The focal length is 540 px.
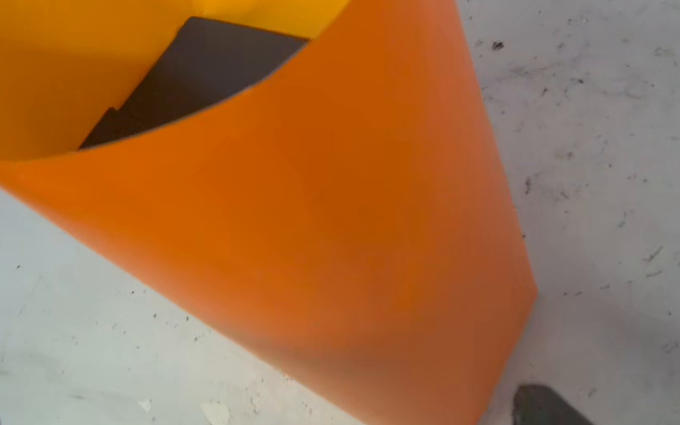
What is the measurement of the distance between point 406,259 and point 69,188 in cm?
7.3

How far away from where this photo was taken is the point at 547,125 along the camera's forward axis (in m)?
0.284

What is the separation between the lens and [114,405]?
306mm

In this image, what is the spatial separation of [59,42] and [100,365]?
0.686 feet

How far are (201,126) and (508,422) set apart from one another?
0.207 metres

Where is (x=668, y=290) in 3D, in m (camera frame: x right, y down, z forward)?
(0.122, 0.024, 0.242)

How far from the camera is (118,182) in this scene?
7.6cm

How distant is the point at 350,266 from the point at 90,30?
0.431ft

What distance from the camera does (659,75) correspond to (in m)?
0.275

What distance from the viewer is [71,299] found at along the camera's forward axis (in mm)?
350

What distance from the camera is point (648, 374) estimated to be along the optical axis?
0.767 feet

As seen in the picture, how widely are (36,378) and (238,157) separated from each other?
1.073ft

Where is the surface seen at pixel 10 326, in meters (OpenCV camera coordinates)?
(-0.227, 0.074, 0.360)

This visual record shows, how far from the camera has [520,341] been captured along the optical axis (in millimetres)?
252

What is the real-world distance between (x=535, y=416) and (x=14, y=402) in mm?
338

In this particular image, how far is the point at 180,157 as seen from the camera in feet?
0.240

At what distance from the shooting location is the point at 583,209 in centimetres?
26.4

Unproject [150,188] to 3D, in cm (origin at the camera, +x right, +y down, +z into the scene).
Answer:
(-2.8, -0.3, 7.8)
